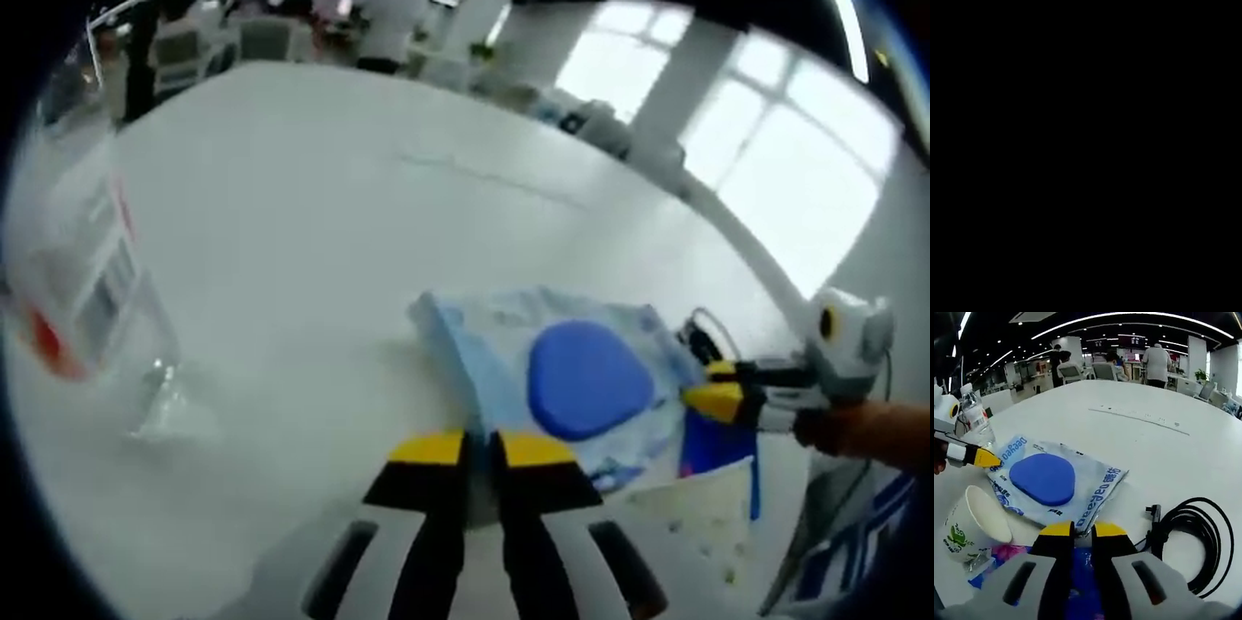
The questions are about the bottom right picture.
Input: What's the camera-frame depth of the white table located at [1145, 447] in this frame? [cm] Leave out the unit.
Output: 23.1
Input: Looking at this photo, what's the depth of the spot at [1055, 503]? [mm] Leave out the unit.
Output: 152
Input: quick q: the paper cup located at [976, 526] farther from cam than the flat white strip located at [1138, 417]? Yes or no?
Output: no
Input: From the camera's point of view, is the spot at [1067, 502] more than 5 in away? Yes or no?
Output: yes
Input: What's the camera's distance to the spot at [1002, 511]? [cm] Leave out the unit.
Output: 15.0
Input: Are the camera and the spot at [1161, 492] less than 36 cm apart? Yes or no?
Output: yes
